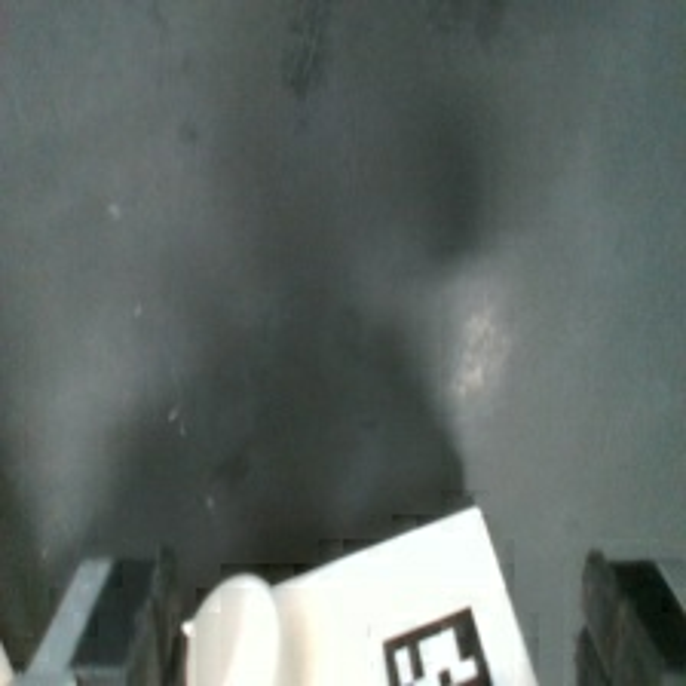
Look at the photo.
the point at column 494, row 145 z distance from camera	101 mm
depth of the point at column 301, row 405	111 mm
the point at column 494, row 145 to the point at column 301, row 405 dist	53 mm
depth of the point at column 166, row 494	112 mm
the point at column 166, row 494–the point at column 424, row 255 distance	66 mm
